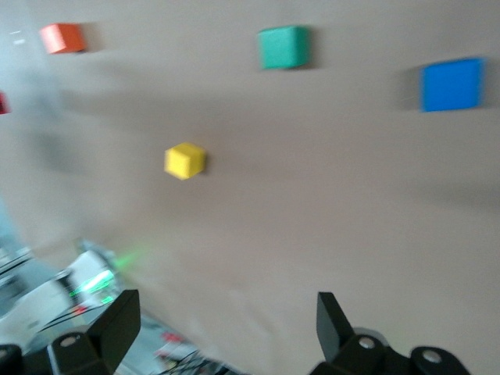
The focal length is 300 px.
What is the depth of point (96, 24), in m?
0.608
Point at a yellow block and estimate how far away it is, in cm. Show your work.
Location: (184, 159)
Edges: (165, 160), (205, 160)
Apparent span = 205 - 165 = 40 px
Physical span ~ 7.7 cm
Distance = focal length * physical span / apparent span = 300 * 7.7 / 40 = 57.8 cm
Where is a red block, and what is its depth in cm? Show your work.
Location: (63, 38)
Edges: (62, 24), (63, 52)
Apparent span = sqrt((63 - 62)**2 + (52 - 24)**2) = 28 px
Physical span ~ 5.4 cm
Distance = focal length * physical span / apparent span = 300 * 5.4 / 28 = 57.9 cm
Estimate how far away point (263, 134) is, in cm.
51.8
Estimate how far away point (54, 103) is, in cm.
79.8
